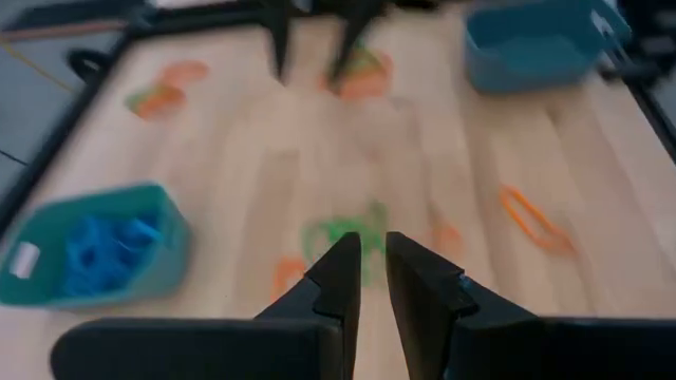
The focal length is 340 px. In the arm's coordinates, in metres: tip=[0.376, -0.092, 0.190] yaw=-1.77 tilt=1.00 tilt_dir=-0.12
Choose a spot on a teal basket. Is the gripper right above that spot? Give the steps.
Teal basket: at (34, 264)
Where the gripper would land: (386, 366)
Offset right in the picture ≈ -0.331 m
Offset up in the picture ≈ 0.092 m
Picture right, in the arm's axes = (cos(yaw), sin(yaw)) = (cos(-1.77), sin(-1.77)) = (-0.198, -0.980)
Picture up, in the arm's axes = (-sin(yaw), cos(yaw)) = (0.980, -0.198)
Move = offset right × picture right + offset up × picture up = -0.331 × (-0.198, -0.980) + 0.092 × (0.980, -0.198) = (0.156, 0.306) m
Goal = tip + move = (0.376, -0.092) + (0.156, 0.306) = (0.532, 0.214) m
Length of the move = √(0.156² + 0.306²) = 0.343 m
Lined up (within 0.02 m)? 0.343 ≥ 0.02, so no
